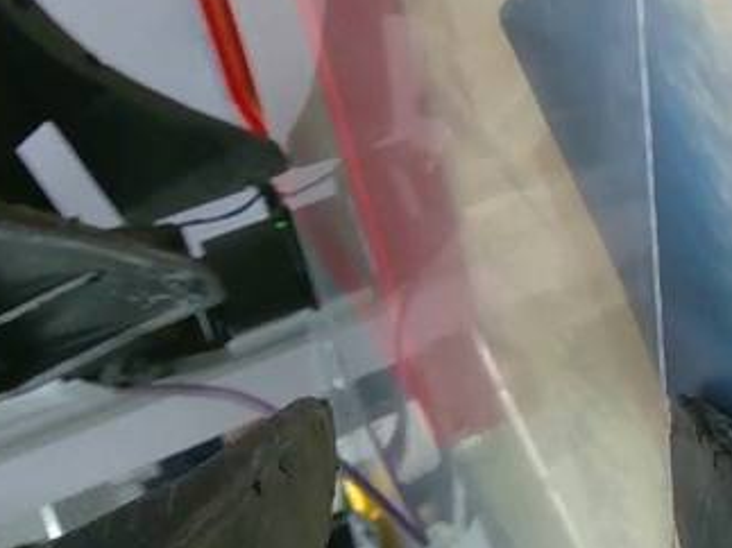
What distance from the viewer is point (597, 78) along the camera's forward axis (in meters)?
0.136

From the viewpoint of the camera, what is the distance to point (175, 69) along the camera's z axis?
84.3 cm

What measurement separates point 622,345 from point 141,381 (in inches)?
16.99

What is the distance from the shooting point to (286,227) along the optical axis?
1.945 feet

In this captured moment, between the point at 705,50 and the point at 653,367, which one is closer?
the point at 705,50

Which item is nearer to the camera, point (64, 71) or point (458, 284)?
point (458, 284)

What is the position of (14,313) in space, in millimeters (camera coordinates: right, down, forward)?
(-103, 11, 311)

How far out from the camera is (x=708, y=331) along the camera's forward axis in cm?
13.1

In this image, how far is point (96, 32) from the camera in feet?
2.656

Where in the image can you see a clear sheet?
(440, 254)

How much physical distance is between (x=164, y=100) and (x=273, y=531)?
0.940 ft

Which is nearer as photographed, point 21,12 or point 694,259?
point 694,259

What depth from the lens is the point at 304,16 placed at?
348mm

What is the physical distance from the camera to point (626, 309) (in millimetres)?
159

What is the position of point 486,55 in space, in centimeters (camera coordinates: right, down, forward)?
(2.3, -4.1, 18.1)

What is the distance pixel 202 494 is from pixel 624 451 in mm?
108

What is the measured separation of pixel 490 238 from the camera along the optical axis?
0.224 metres

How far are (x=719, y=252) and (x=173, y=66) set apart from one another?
0.770m
